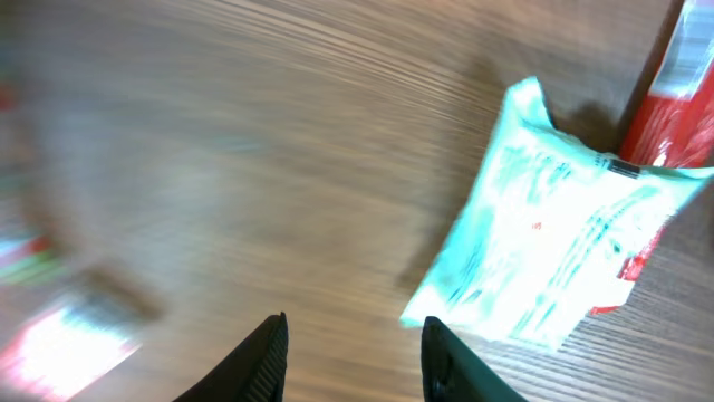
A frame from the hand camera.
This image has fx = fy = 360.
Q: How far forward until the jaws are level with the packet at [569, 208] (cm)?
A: 5.8cm
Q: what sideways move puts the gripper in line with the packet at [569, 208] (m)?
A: right 0.086m
